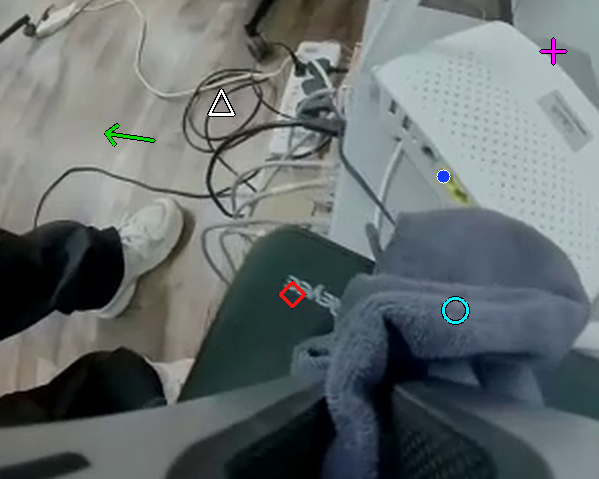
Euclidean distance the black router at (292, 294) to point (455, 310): 3 inches
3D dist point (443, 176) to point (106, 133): 34 inches
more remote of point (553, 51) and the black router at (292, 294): point (553, 51)
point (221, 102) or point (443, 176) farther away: point (221, 102)
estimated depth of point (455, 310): 3 inches
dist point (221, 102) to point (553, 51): 26 inches
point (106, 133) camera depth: 30 inches
